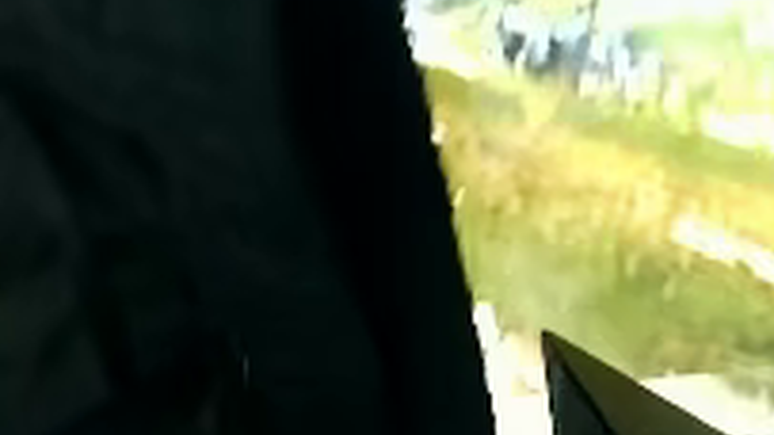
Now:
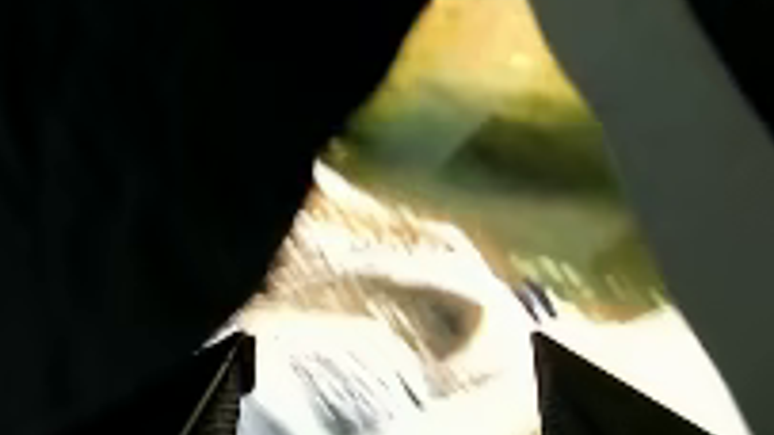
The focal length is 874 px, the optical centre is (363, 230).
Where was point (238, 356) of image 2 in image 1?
on the gripper
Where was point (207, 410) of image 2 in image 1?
on the gripper
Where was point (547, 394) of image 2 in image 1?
on the gripper
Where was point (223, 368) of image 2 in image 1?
on the gripper
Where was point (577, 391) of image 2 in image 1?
on the gripper
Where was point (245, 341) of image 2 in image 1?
on the gripper
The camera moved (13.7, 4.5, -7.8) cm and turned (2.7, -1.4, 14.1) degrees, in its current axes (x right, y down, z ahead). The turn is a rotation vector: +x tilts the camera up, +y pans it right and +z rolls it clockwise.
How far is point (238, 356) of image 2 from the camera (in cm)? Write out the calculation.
In image 1: it moves with the camera, so can't triangulate
Depth ≈ 14.6 cm
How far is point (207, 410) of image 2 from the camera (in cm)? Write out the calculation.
In image 1: it moves with the camera, so can't triangulate
Depth ≈ 12.3 cm
